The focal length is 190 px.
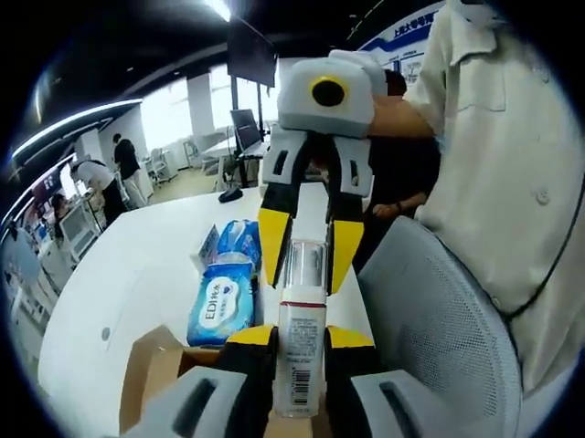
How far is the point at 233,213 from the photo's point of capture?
62.1cm

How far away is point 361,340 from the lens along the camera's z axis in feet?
0.277

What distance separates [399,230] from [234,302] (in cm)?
30.7

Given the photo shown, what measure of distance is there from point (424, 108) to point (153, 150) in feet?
15.923

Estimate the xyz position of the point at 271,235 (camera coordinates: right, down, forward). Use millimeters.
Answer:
(-19, -1, 118)

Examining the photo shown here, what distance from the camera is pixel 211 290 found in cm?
32.0

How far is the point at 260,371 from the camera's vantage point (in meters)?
0.062

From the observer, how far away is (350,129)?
0.438 ft

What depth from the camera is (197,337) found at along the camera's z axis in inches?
9.62

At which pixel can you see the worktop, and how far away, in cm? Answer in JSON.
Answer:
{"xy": [137, 265], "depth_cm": 42.7}

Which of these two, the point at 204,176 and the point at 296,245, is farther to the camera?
the point at 204,176

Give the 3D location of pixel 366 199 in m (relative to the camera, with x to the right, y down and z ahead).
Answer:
(0.046, -0.028, 0.132)

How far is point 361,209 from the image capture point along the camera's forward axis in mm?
126

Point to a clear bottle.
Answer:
(300, 351)

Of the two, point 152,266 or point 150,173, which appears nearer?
point 152,266

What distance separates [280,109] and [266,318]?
31.3 cm

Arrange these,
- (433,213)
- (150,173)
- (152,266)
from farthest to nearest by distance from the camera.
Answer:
(150,173) → (152,266) → (433,213)

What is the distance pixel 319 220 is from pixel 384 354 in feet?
1.296

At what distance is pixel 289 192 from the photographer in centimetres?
12.7
